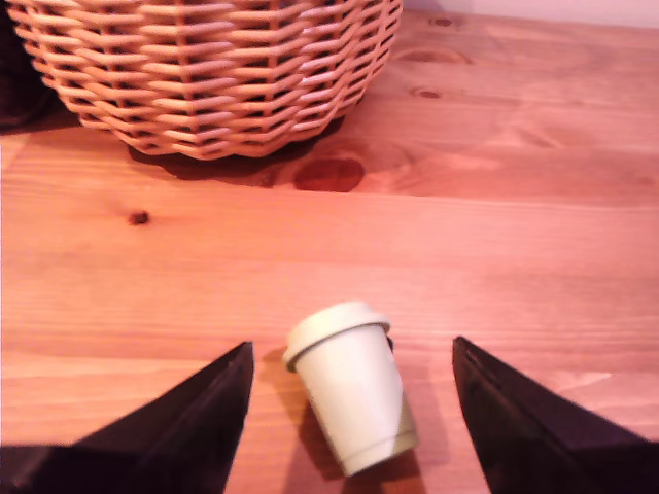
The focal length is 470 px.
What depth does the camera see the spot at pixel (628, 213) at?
22.9 centimeters
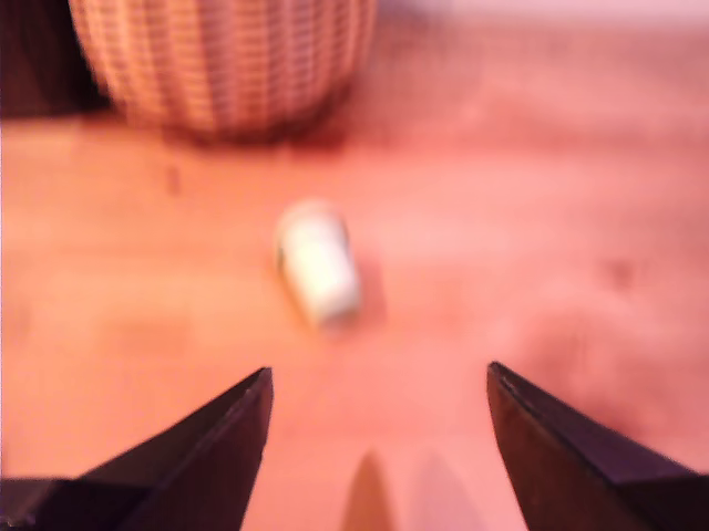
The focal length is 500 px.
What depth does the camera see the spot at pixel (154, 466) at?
8.5 centimeters
